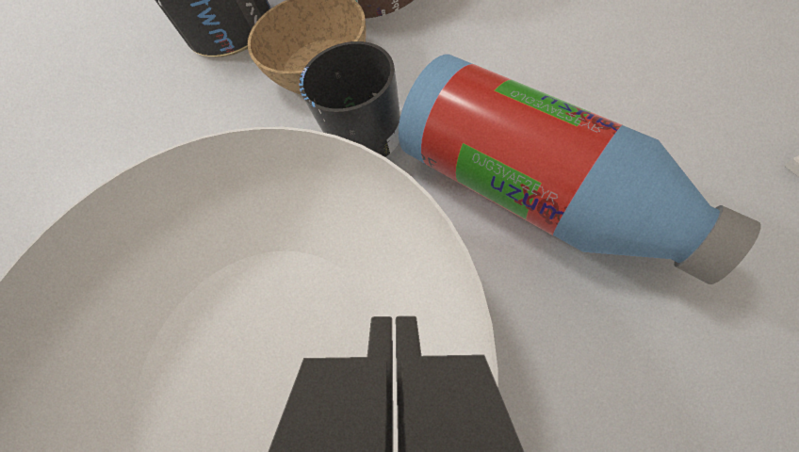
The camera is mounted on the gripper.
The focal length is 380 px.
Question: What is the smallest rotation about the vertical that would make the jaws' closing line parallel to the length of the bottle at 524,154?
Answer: 40 deg.

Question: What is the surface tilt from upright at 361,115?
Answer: 2 deg.

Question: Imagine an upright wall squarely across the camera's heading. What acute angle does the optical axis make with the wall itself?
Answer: 28 deg.

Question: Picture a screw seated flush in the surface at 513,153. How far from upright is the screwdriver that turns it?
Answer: 42 deg.

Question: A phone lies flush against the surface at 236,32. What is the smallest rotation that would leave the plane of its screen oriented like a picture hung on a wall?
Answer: 0 deg.

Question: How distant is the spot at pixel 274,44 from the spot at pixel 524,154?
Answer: 21 cm.

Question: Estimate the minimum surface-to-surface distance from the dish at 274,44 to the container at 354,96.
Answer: 1 cm.

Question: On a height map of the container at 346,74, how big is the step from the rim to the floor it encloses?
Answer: 4 cm.

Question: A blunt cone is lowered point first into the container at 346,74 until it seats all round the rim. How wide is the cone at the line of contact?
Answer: 5 cm.

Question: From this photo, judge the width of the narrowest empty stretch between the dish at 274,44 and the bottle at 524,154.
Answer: 7 cm.

